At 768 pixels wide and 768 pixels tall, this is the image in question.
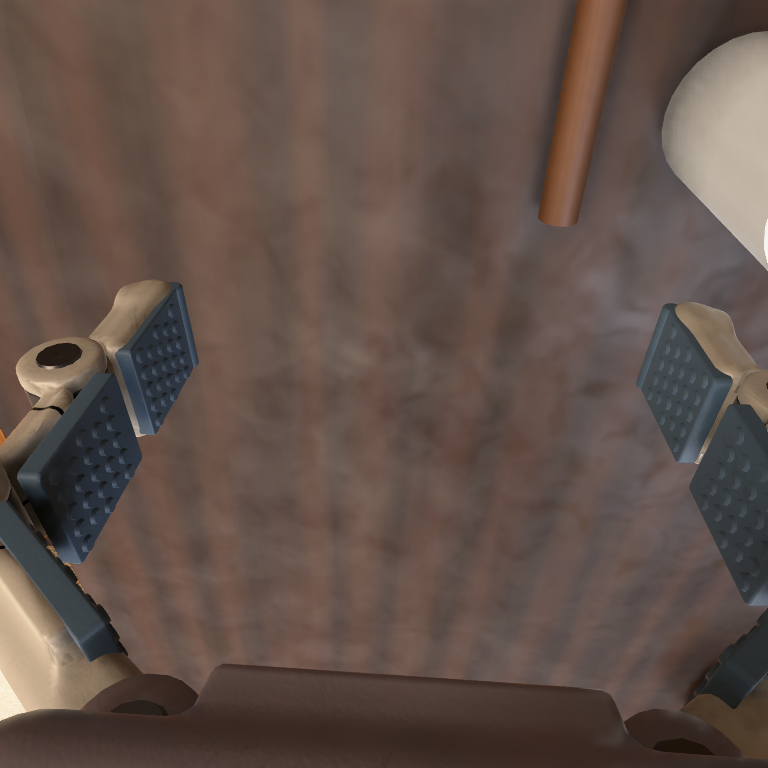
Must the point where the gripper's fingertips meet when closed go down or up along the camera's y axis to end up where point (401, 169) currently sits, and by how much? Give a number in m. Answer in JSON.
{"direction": "up", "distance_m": 0.076}

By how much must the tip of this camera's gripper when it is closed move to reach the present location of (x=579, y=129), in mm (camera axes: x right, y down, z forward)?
(63, -80, 75)

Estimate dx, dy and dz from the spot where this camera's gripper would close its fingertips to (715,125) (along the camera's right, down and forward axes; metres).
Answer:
(0.097, -0.069, 0.048)

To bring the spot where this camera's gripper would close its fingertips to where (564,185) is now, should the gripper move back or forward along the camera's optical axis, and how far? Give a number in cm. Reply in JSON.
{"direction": "forward", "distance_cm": 8.8}

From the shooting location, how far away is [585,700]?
2.12 inches

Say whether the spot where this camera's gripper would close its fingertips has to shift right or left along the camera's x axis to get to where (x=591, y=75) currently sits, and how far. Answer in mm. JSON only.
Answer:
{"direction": "right", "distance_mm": 64}

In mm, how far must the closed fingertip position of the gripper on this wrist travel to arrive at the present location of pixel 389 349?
160

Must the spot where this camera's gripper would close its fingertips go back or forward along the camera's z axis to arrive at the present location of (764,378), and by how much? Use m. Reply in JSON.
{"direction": "back", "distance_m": 0.032}

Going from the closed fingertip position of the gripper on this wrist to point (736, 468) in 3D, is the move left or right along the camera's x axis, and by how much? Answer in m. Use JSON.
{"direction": "right", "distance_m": 0.052}

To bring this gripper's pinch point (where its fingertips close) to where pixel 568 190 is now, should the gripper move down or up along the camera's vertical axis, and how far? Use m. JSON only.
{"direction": "up", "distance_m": 0.062}

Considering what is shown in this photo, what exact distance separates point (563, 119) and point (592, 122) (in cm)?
1.0

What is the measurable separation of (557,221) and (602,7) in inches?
2.85

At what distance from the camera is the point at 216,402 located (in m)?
0.328

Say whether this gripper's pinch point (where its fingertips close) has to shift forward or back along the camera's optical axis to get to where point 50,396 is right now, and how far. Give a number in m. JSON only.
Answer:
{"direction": "back", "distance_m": 0.036}

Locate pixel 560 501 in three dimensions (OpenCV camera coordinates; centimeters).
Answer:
(10.7, 7.1, 36.0)

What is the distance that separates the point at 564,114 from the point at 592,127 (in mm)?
11

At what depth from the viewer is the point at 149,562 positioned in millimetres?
426

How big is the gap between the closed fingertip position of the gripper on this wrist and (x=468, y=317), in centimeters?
15.0

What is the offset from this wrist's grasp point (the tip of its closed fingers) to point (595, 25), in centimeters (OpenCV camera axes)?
(6.2, -10.5, 5.6)

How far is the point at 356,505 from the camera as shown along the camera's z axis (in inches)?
14.71
